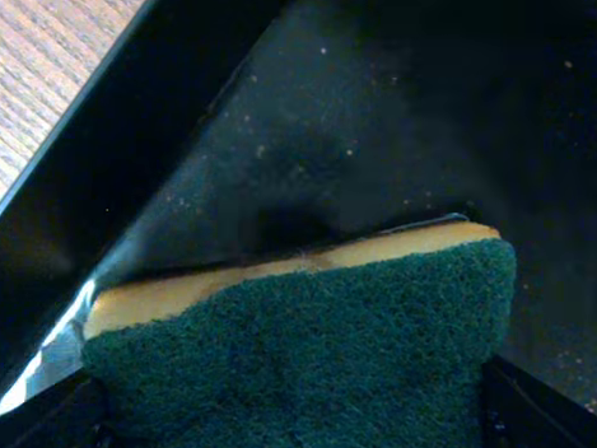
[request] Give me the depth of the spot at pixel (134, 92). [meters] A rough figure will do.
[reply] 0.07
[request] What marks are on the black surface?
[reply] It is dotted with small pale specks.
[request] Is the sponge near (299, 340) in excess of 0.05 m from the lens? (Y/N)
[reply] Y
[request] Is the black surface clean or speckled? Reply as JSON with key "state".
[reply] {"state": "speckled"}
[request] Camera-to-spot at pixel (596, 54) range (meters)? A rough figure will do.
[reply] 0.11
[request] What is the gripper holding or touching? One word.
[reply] Sponge
